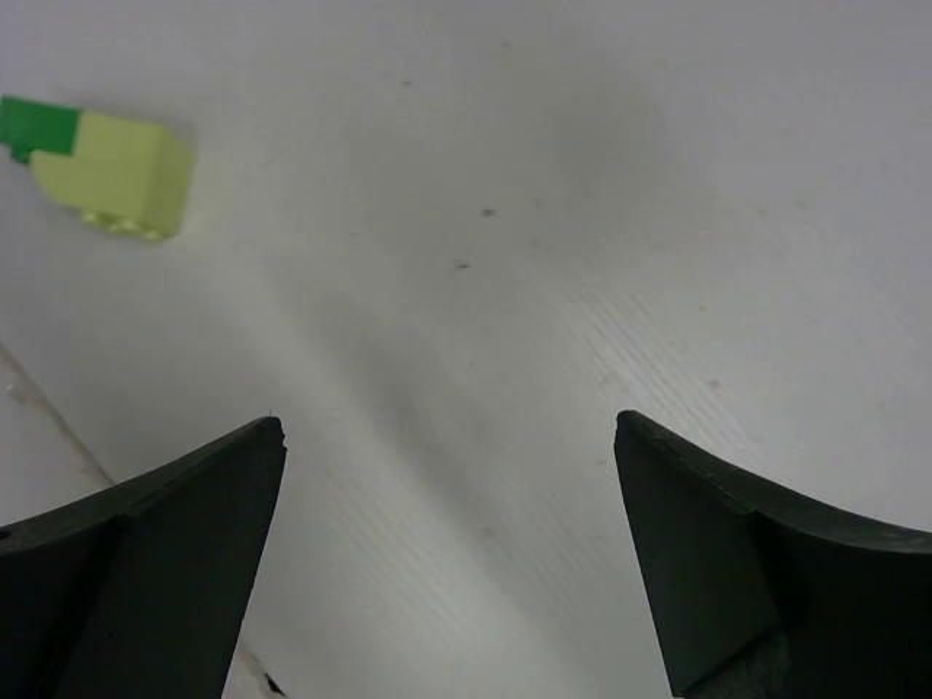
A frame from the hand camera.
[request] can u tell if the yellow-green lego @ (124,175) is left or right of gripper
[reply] Left
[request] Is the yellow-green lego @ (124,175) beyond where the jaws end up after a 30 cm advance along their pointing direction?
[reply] No
